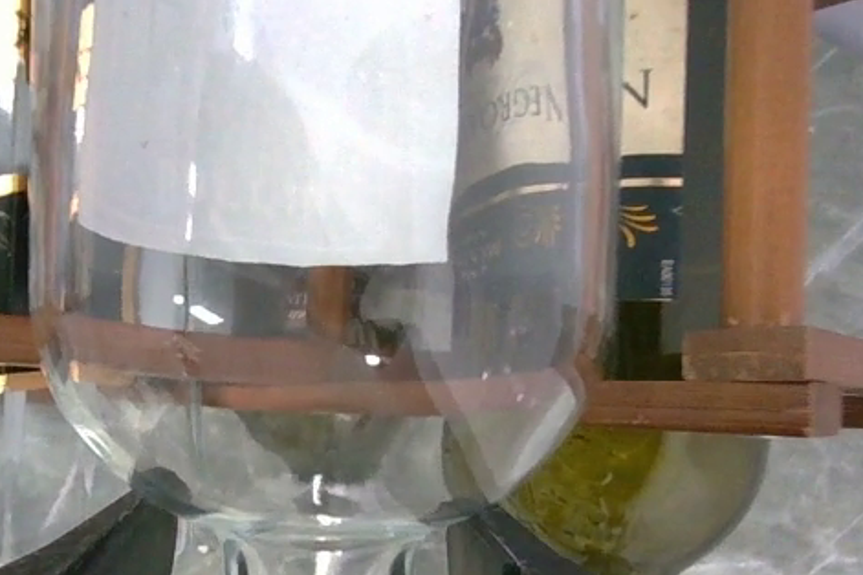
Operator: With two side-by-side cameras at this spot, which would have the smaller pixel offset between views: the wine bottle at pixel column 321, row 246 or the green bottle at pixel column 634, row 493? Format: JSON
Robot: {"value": "the green bottle"}
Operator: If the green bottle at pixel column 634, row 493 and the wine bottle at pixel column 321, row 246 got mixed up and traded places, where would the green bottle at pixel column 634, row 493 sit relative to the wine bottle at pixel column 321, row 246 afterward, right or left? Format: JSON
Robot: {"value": "left"}
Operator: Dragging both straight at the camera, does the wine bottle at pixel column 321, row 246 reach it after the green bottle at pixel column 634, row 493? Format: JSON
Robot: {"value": "no"}
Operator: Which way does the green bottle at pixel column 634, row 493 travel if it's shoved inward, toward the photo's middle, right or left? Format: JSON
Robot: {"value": "left"}
